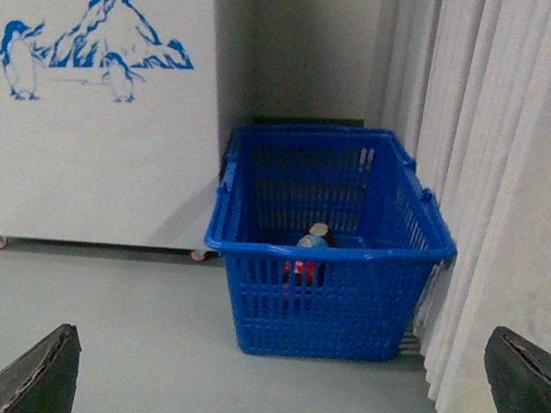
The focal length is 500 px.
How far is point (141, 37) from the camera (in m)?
0.768
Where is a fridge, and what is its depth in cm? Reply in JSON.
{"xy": [84, 54], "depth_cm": 79.2}
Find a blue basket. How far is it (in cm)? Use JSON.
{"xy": [342, 301], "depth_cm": 72.8}
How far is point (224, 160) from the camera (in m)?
0.914
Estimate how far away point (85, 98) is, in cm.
83.0
